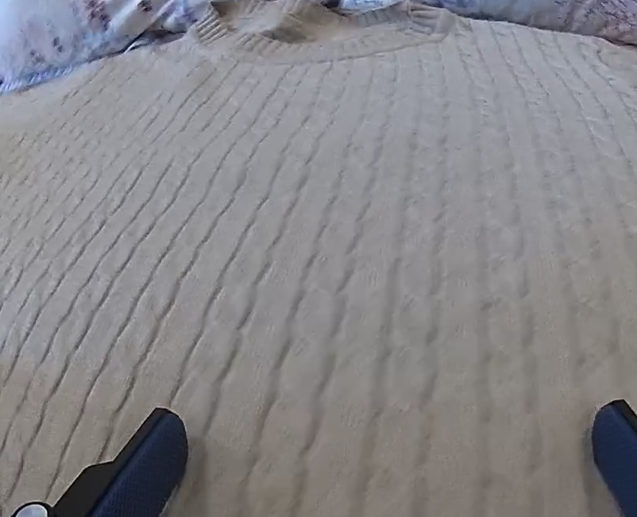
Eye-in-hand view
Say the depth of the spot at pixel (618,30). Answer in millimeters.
296

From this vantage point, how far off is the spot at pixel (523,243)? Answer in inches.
6

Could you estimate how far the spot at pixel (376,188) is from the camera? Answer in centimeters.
19

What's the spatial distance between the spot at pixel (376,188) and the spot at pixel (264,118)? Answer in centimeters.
9

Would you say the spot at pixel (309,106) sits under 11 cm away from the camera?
no

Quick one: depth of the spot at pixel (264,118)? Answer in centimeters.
26

